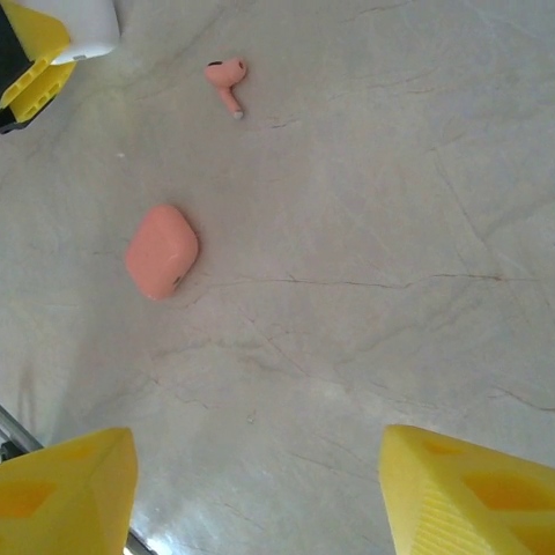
Input: Does a forward translation of 10 cm carry the gripper's fingertips past the point level with the closed-looking pink charging case seen at (163,248)?
Output: nope
Input: Identify the direction, left or right, in which the closed-looking pink charging case seen at (163,248) must move to be horizontally centred in the picture.
Output: right
Input: left or right: the orange earbud position relative to gripper in the image?
Output: left
Input: Which way does the closed-looking pink charging case seen at (163,248) have to go in the picture to reach the orange earbud? Up or down?
Output: up
